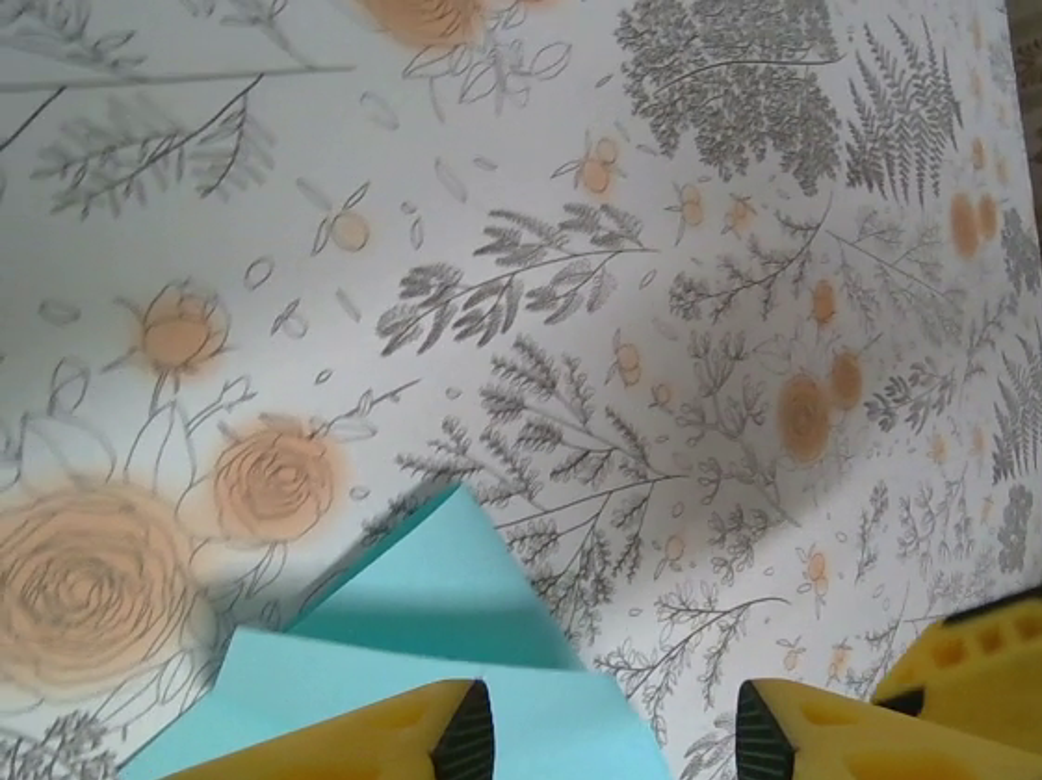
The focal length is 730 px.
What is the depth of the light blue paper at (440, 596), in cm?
19.6
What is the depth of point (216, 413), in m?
0.160
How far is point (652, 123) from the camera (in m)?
0.256
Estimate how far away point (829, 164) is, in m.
0.335
